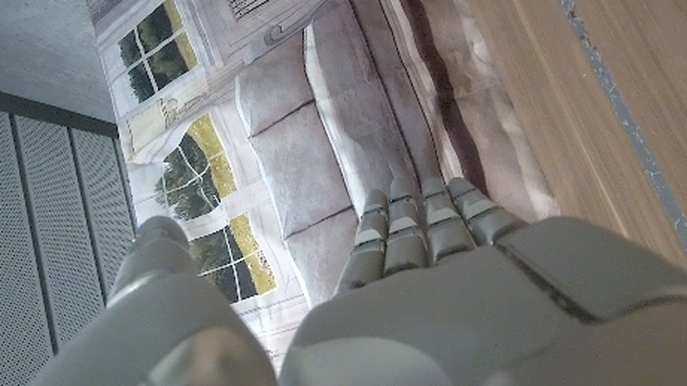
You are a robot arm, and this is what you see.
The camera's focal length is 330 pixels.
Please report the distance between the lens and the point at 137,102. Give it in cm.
83.8
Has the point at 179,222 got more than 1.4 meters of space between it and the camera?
No.
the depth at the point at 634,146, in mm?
275
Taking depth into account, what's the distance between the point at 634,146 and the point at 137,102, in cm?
95.0
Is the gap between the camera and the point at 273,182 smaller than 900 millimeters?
Yes.
